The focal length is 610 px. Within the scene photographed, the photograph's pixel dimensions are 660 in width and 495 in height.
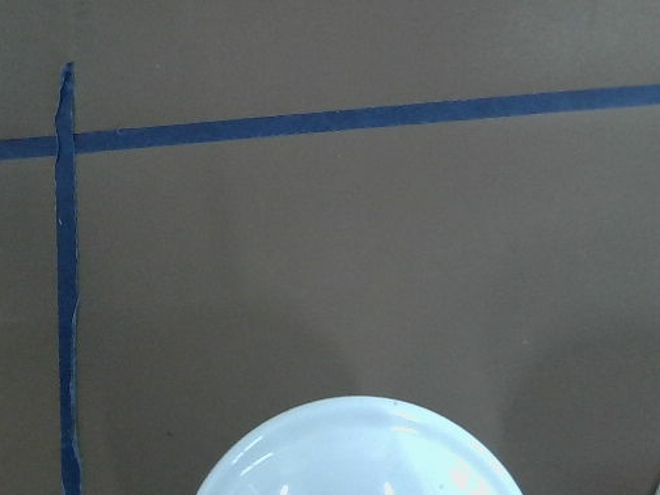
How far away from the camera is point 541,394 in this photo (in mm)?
263

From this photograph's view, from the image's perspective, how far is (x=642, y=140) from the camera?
0.28m

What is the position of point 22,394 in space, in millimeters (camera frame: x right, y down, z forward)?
(-136, 65, 265)

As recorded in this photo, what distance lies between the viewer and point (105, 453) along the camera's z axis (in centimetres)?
26.1

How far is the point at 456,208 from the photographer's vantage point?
276mm

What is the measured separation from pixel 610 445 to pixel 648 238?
0.09 m

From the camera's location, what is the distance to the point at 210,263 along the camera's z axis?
0.896 feet

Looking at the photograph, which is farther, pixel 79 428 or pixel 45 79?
pixel 45 79

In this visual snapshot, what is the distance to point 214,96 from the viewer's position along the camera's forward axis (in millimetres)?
285

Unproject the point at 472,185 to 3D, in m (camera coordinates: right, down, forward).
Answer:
(0.064, -0.028, 0.277)

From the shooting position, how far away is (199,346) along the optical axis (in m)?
0.27

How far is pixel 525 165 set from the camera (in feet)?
0.91

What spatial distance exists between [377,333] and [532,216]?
8.7cm

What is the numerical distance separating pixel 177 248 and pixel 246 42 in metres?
0.10

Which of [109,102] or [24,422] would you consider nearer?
[24,422]

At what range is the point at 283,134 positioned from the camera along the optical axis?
28.1 centimetres

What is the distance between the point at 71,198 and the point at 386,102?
0.15m

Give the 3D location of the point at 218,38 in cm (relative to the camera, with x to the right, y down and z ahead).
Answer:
(-5.3, -9.9, 29.0)

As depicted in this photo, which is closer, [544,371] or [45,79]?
[544,371]

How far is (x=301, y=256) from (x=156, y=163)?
80mm

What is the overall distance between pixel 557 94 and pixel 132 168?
0.20 meters
